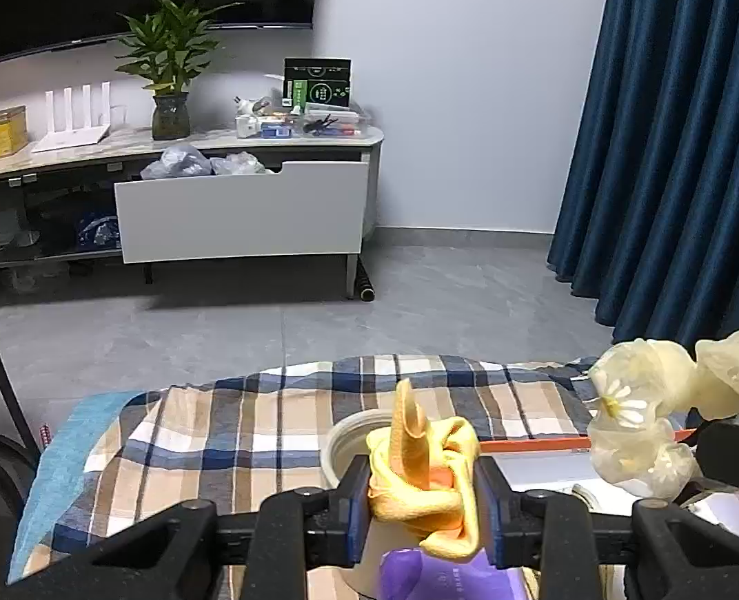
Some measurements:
Question: Please give distance of the spot at <549, 49> from the plaid cloth at <233, 433>. No need to be exact.
Answer: 157 cm

Question: How far does the TV console at <185, 206> lie from the point of view of this shot? No need to be exact.
Answer: 112 cm

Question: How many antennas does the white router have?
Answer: four

Question: Compute the depth of the spot at <76, 1> in camera coordinates. No need to be exact.
Answer: 113 cm

Question: What's farther from the viewpoint: the spot at <351, 314> or the plaid cloth at <233, 433>?
Answer: The spot at <351, 314>

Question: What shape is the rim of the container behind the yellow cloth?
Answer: round

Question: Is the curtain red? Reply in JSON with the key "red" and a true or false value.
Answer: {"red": false}

